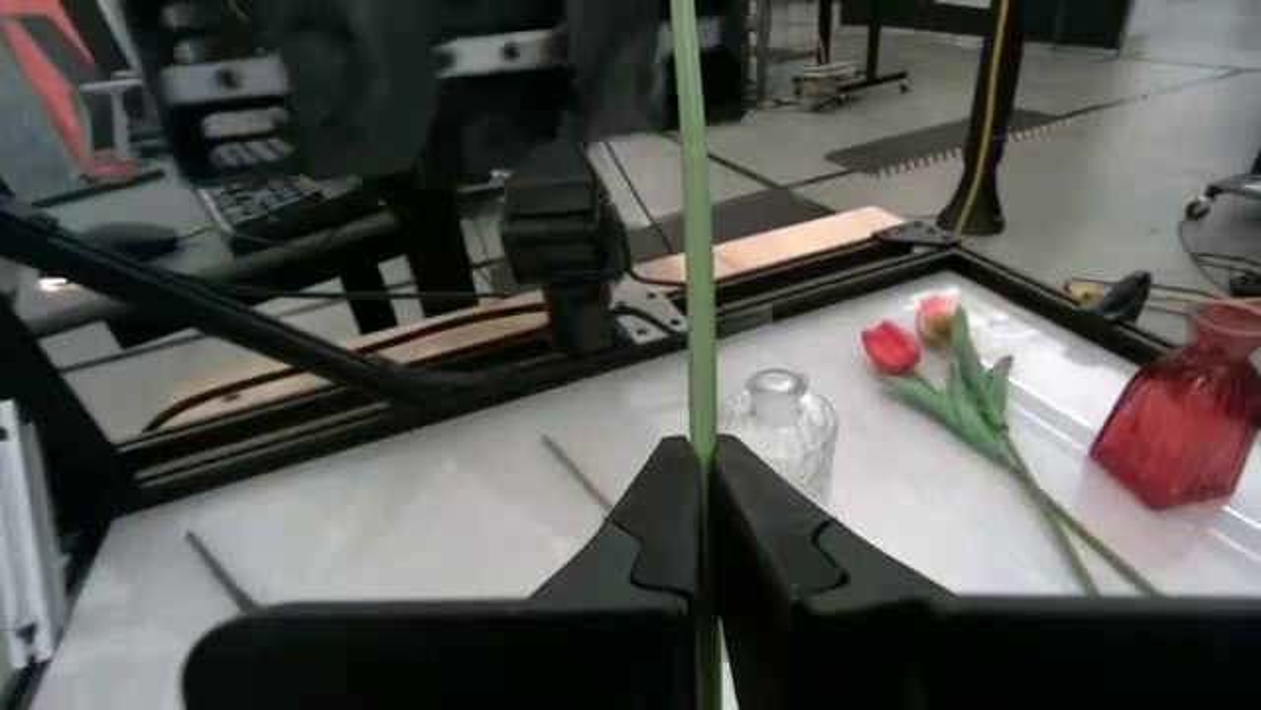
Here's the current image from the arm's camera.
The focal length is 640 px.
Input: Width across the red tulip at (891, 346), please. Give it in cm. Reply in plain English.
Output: The red tulip at (891, 346) has a width of 3.7 cm.
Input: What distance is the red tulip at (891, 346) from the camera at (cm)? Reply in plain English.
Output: The red tulip at (891, 346) appears at a camera distance of 48.3 cm.
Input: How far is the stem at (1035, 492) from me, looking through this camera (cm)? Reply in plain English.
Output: The camera is separated from the stem at (1035, 492) by 37.5 cm.
